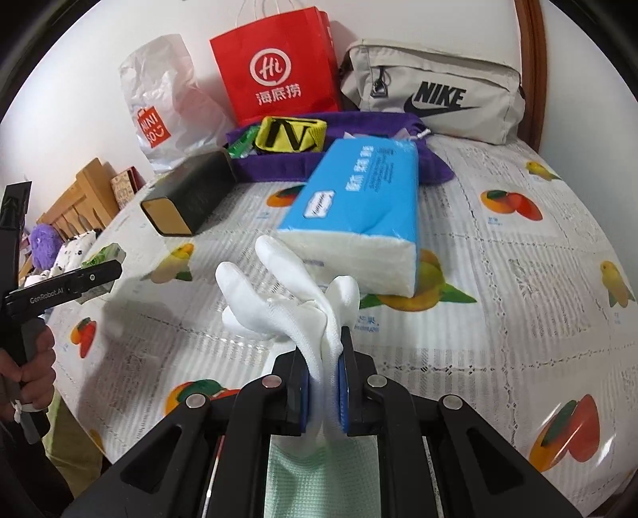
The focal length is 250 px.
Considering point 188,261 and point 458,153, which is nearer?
point 188,261

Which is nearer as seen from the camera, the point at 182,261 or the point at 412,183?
the point at 412,183

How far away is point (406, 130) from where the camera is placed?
0.994ft

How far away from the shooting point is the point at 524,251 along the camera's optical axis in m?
0.168

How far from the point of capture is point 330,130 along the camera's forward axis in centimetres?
40.4

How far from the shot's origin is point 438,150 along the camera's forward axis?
31.0 centimetres

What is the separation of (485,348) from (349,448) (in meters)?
0.104

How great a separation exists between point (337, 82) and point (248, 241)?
397 millimetres

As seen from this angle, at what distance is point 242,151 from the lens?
32.7 centimetres

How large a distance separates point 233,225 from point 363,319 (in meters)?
0.184

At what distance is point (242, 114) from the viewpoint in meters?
0.442

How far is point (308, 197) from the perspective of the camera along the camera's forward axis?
0.164 meters

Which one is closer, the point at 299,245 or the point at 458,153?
the point at 299,245

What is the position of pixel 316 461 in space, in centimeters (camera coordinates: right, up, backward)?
(-0.3, -8.4, -8.5)

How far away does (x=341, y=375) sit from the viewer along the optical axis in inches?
3.47

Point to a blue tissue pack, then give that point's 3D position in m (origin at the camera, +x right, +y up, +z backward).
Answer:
(359,215), at (0.021, 0.033, -0.143)

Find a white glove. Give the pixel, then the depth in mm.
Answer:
[302,322], 106 mm

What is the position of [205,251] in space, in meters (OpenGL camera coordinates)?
(-0.126, 0.021, -0.240)

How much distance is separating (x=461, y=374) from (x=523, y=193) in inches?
9.91
